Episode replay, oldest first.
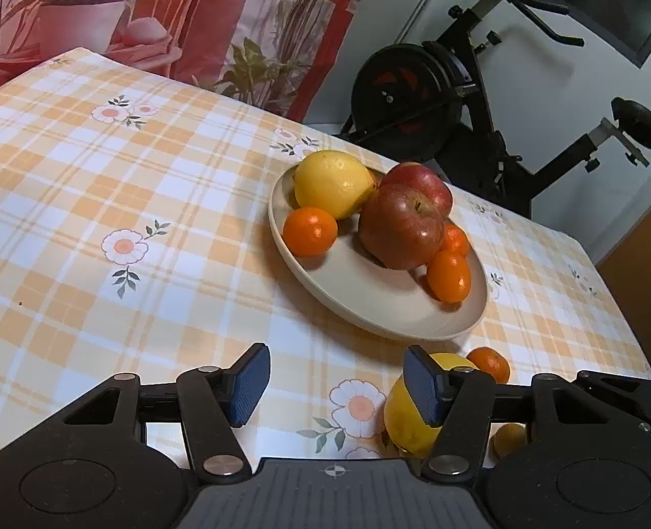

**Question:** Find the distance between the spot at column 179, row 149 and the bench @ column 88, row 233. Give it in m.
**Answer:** 0.130

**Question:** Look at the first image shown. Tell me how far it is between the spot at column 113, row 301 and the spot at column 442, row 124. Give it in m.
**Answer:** 1.273

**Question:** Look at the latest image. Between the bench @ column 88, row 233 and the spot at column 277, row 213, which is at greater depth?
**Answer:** spot at column 277, row 213

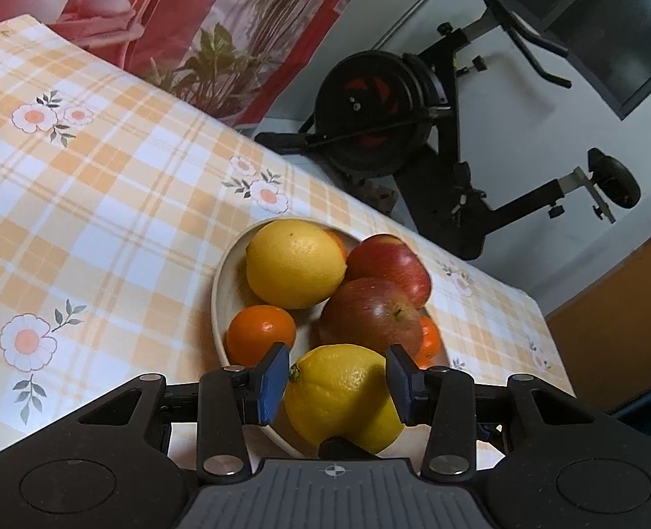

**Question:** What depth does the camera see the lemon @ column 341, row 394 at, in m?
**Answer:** 0.156

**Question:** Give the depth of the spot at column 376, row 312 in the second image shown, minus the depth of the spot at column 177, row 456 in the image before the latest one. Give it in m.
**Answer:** 0.065

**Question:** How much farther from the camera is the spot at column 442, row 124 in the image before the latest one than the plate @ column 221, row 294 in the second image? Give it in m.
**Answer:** 1.024

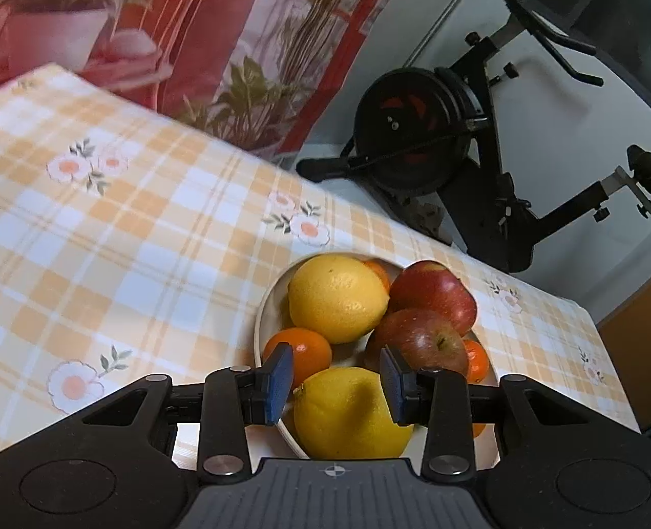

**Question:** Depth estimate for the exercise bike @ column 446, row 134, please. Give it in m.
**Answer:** 1.152

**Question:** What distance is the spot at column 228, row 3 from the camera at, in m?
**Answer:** 0.485

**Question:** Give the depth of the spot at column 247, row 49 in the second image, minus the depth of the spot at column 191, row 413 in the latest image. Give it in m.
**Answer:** 0.586

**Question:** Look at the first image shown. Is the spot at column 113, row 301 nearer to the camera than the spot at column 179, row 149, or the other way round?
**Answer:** spot at column 113, row 301

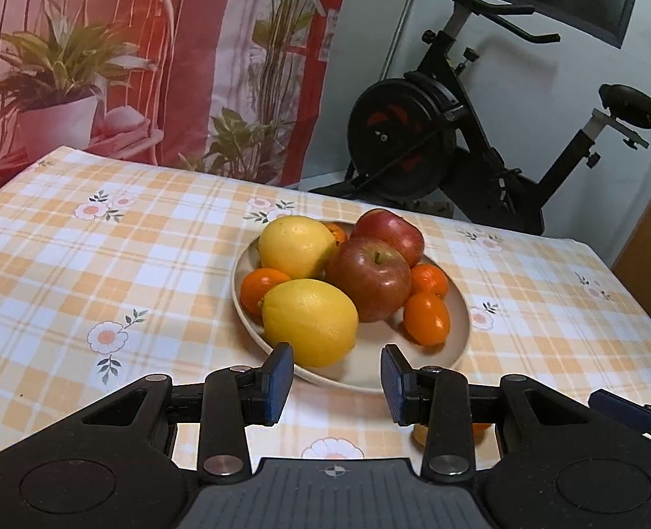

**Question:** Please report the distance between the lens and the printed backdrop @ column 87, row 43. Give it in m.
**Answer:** 0.414

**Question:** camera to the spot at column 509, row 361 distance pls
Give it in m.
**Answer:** 0.307

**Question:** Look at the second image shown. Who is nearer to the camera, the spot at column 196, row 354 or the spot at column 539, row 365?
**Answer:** spot at column 196, row 354

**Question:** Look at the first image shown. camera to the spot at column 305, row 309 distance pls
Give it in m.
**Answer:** 0.251

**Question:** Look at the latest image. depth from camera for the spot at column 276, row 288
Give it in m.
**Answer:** 0.246

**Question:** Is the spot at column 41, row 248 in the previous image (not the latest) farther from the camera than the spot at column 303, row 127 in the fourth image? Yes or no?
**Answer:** No

